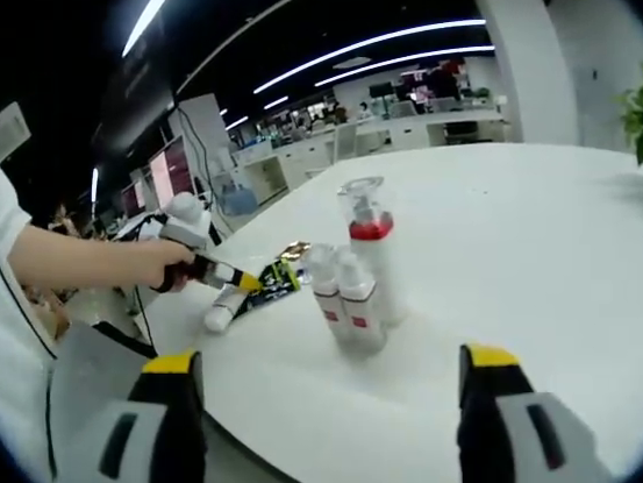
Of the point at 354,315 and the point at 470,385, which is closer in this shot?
the point at 470,385

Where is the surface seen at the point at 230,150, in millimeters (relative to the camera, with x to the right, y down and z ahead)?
(-1653, -1640, 3998)

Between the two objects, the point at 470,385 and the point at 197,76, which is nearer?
the point at 470,385

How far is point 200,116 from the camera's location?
3967 millimetres

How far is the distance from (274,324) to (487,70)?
6.266 meters

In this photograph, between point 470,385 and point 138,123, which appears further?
point 138,123

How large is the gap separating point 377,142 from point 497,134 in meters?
2.265

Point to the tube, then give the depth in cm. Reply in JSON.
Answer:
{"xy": [224, 309], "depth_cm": 35.6}

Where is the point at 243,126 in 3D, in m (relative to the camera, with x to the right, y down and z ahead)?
(-1.824, -2.664, 5.015)

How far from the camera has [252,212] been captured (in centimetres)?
367.7

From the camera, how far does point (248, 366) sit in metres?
0.276

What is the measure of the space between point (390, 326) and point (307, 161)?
2.711 metres

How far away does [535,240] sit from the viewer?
0.278 metres

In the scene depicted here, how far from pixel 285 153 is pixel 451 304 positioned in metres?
3.025

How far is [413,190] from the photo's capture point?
1.966 ft

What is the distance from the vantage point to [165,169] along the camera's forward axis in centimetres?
74.5

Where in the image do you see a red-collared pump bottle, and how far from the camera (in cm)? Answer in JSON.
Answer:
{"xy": [368, 238], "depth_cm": 21.8}

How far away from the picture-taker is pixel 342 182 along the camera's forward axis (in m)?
0.871

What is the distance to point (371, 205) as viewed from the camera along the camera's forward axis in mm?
215
